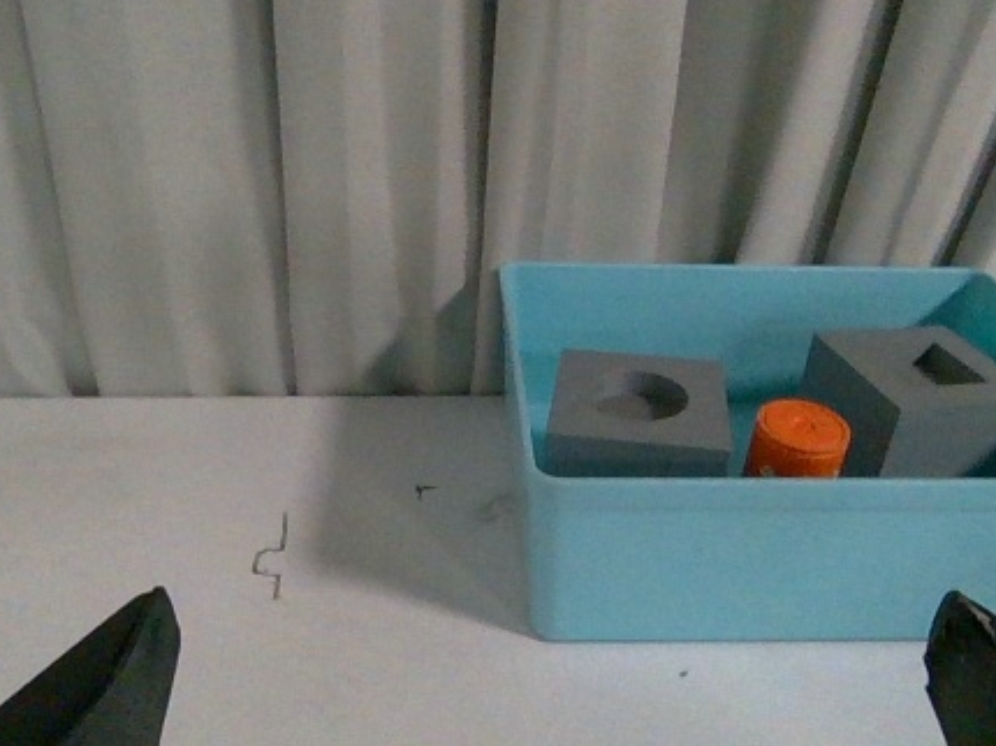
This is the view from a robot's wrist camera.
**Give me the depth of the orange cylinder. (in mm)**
Somewhere near 452 mm.

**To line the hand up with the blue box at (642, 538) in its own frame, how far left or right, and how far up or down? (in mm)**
The gripper should go 76 mm to the right and 182 mm down.

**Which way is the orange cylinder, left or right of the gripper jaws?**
right

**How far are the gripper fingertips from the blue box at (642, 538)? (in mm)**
313 mm in a straight line.

